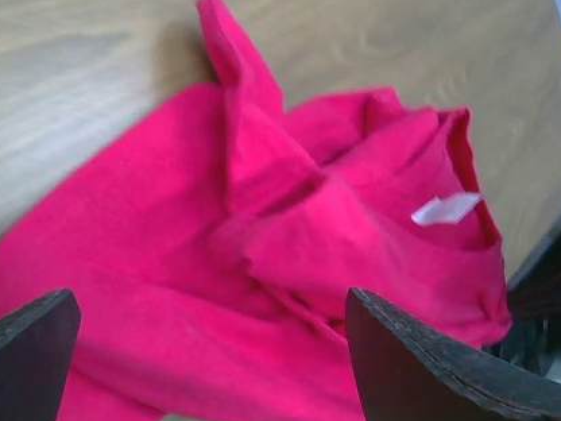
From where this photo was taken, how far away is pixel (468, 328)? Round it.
It's about 0.36 m away.
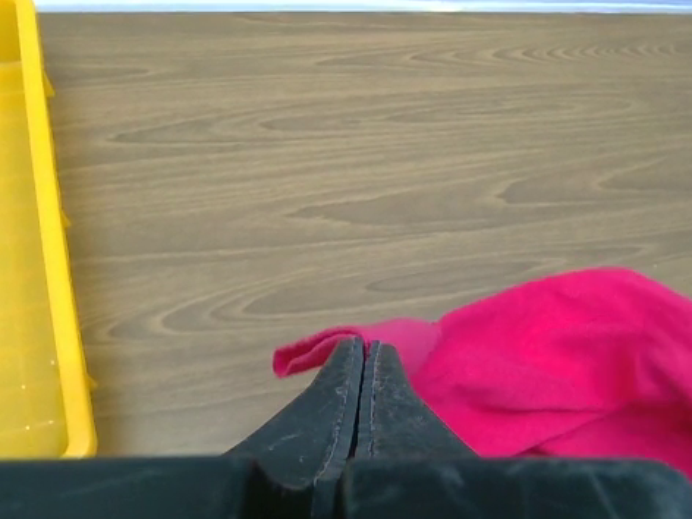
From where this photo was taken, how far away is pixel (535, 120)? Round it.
It's about 0.56 m away.
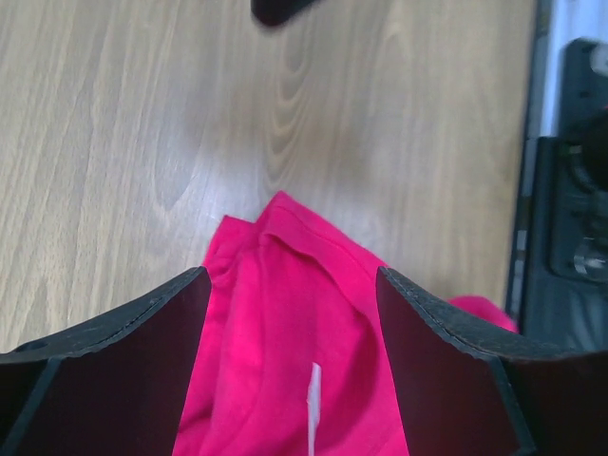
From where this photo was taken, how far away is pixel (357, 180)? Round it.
It's about 0.27 m away.
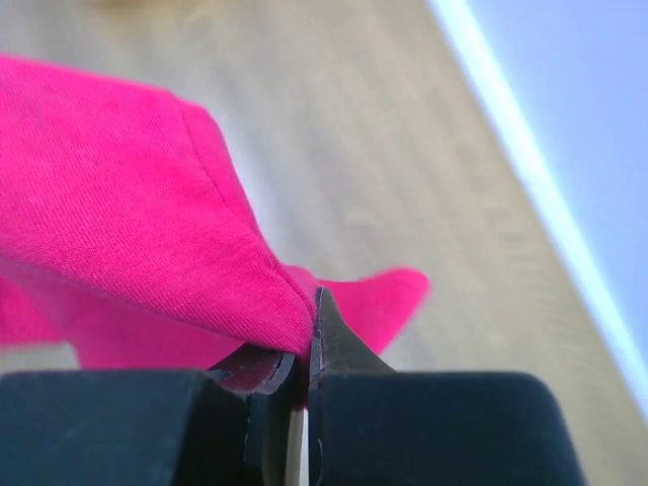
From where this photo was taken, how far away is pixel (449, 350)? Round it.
It's about 0.45 m away.
